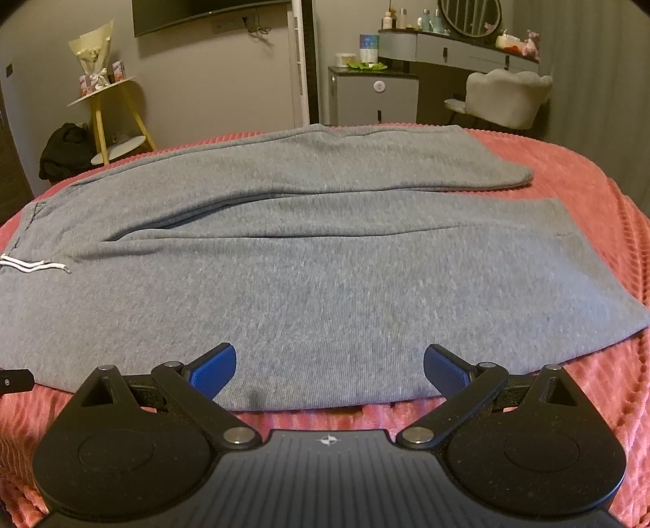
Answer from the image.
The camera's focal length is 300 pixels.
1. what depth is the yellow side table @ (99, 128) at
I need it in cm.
109.2 cm
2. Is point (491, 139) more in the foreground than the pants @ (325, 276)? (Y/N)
N
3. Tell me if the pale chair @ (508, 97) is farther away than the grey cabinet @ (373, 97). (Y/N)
N
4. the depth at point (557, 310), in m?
0.221 m
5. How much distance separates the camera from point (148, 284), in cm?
26.4 cm
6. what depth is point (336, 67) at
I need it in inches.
52.5 in
